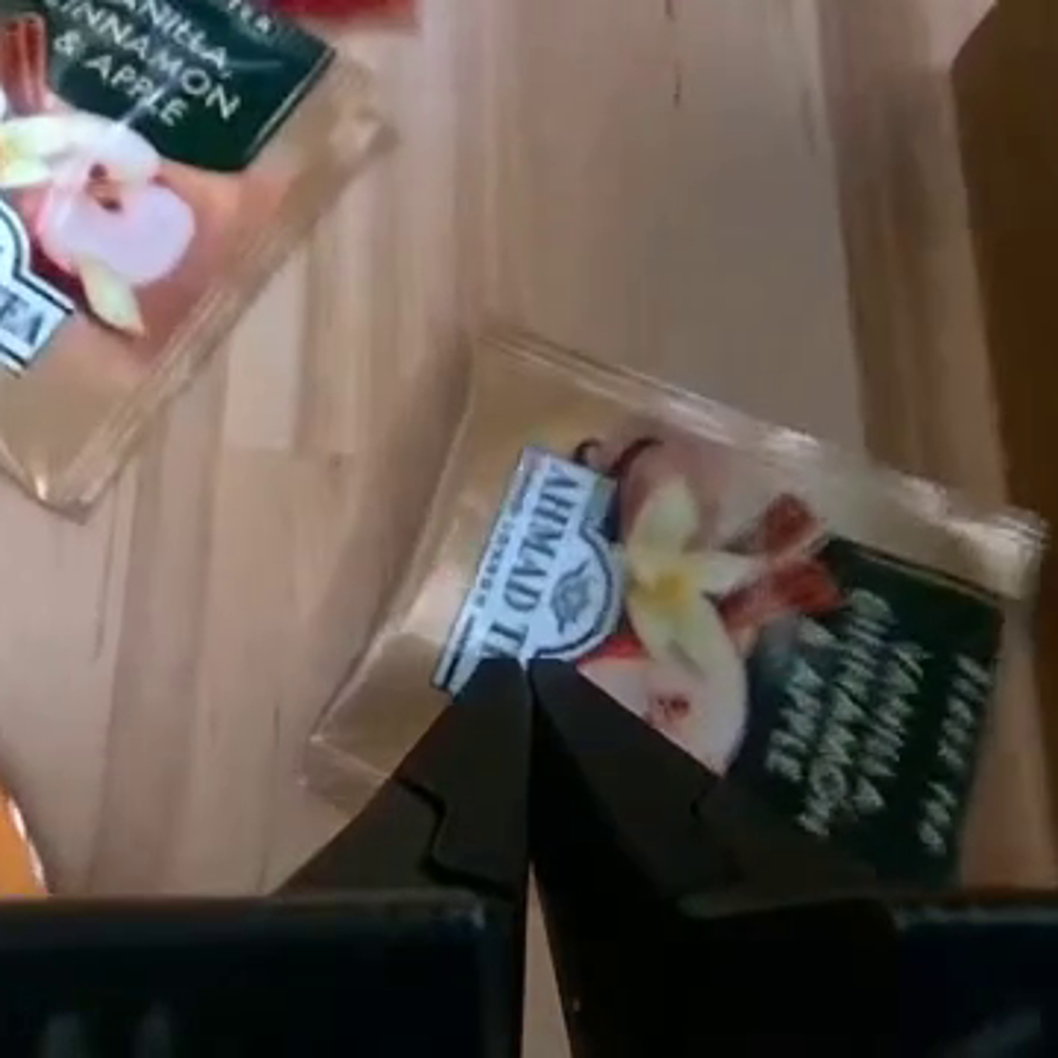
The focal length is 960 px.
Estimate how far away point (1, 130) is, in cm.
12.6
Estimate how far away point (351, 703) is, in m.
0.115
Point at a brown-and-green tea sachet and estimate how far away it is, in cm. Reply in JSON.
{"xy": [765, 586], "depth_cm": 12.1}
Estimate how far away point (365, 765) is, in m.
0.113
